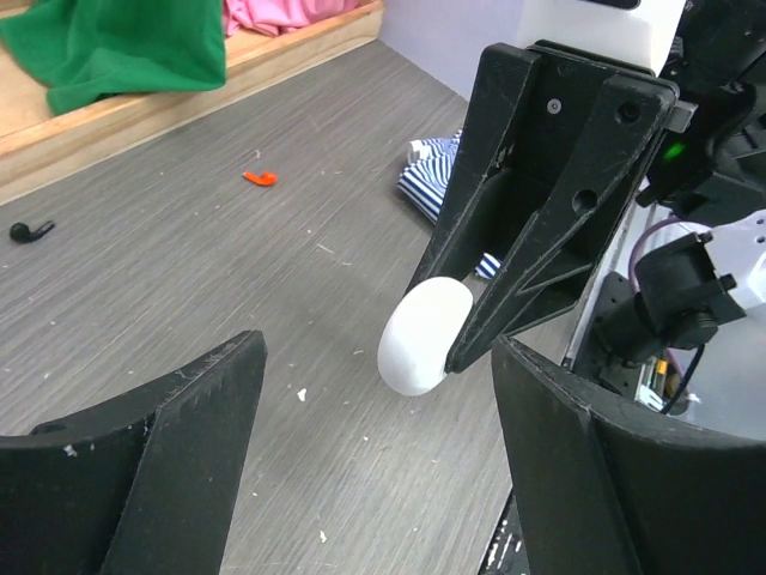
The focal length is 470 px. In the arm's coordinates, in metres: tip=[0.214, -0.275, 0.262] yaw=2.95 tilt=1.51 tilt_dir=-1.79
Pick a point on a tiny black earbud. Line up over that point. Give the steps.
Tiny black earbud: at (19, 234)
Going straight down, the gripper lands at: (280, 499)
Offset right in the image ≈ -0.231 m
Offset up in the image ≈ 0.176 m
Image right, in the arm's axes = (cos(yaw), sin(yaw)) = (cos(2.95), sin(2.95)) = (-0.982, 0.190)
Image up, in the arm's axes = (-sin(yaw), cos(yaw)) = (-0.190, -0.982)
Move = offset right × image right + offset up × image up = -0.231 × (-0.982, 0.190) + 0.176 × (-0.190, -0.982) = (0.193, -0.217) m
Goal = tip + move = (0.214, -0.275) + (0.193, -0.217) = (0.407, -0.492) m
Distance to move = √(0.193² + (-0.217)²) = 0.290 m
Lined up already (within 0.02 m)? 0.290 ≥ 0.02, so no
